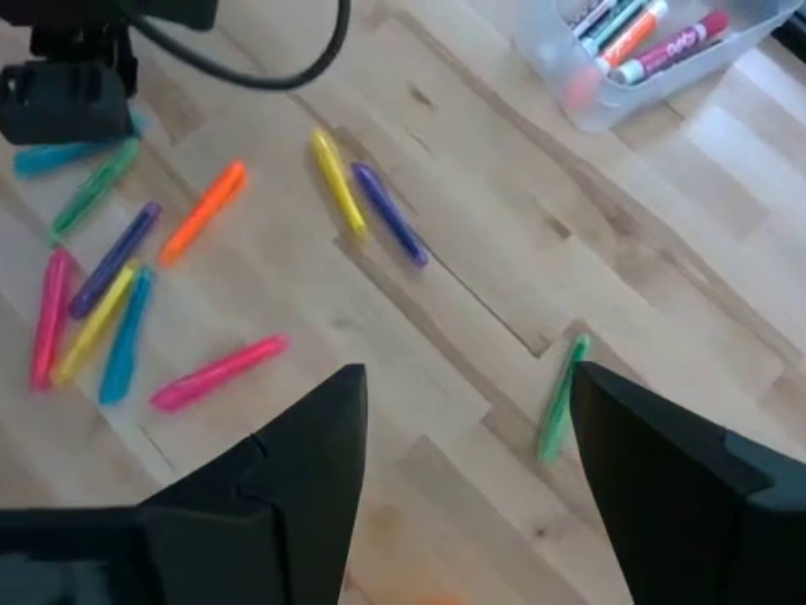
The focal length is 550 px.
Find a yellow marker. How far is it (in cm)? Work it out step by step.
Location: (101, 316)
Opposite edges: (56, 384), (137, 262)
Size in pixels = √((137 - 56)² + (384 - 262)²) = 146 px
True size ≈ 8.7 cm
Distance = focal length × true size / size in pixels = 550 × 8.7 / 146 = 32.8 cm
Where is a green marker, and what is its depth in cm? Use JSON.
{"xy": [553, 431], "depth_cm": 34.7}
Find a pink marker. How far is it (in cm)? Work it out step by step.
Location: (190, 387)
Opposite edges: (155, 408), (282, 336)
Size in pixels = √((282 - 155)² + (408 - 336)²) = 146 px
True size ≈ 8.6 cm
Distance = focal length × true size / size in pixels = 550 × 8.6 / 146 = 32.4 cm
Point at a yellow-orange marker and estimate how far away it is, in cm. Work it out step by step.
Location: (224, 190)
Opposite edges: (160, 263), (244, 167)
Size in pixels = √((244 - 160)² + (263 - 167)²) = 128 px
True size ≈ 8.5 cm
Distance = focal length × true size / size in pixels = 550 × 8.5 / 128 = 36.5 cm
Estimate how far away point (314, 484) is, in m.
0.070
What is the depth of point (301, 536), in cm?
6.6
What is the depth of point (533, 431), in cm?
35.0
